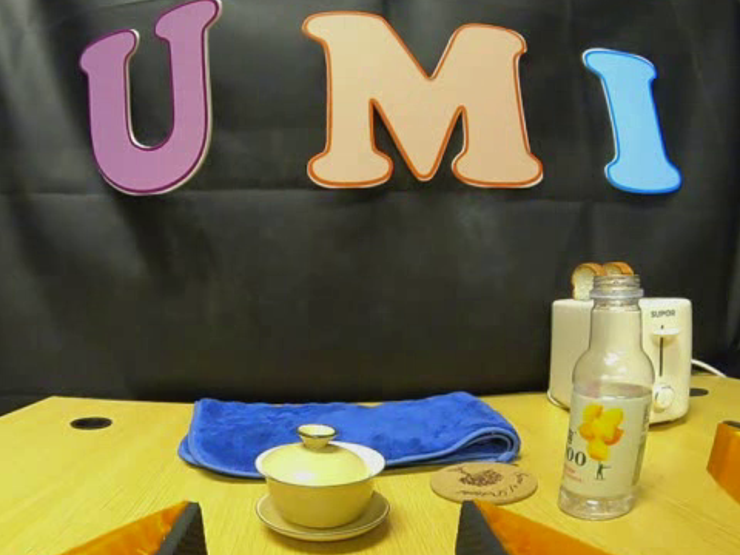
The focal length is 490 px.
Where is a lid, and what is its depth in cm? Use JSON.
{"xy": [309, 463], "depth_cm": 29.9}
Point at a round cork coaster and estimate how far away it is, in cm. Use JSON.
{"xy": [494, 483], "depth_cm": 37.4}
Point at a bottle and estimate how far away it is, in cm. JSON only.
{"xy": [611, 370], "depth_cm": 28.7}
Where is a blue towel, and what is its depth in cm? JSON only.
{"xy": [438, 429], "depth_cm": 48.3}
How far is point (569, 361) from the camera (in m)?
0.592
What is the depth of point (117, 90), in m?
0.637
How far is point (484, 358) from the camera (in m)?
0.695
